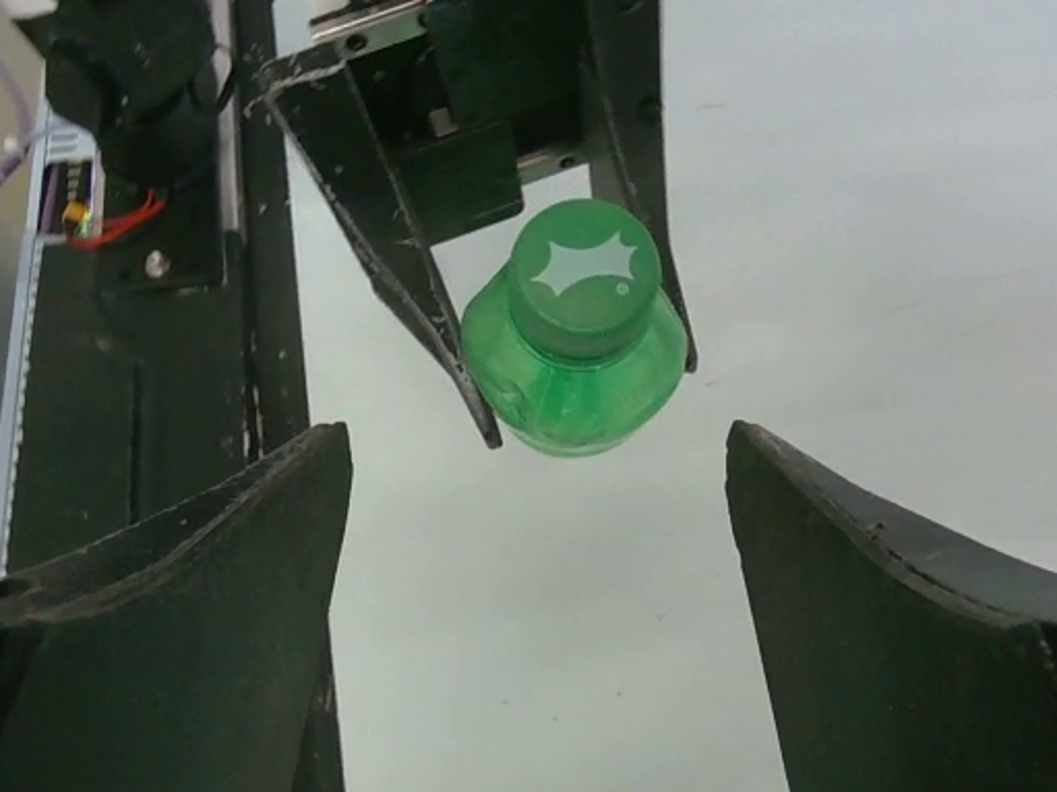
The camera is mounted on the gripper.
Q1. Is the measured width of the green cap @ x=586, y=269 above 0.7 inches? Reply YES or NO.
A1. YES.

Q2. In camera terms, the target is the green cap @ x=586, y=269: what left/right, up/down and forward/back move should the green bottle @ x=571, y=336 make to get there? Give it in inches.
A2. Right 0.1 inches, up 0.5 inches, back 0.1 inches.

